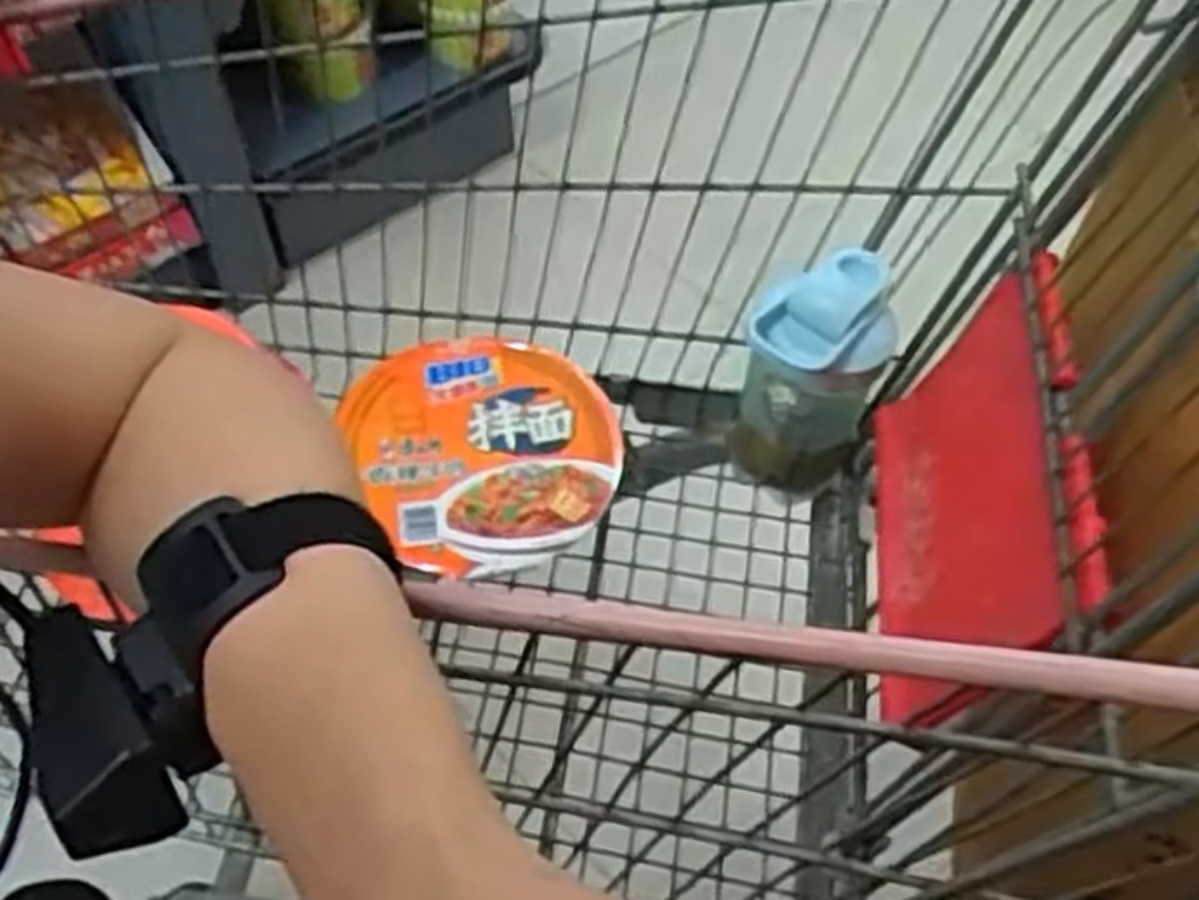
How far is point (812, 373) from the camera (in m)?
0.740
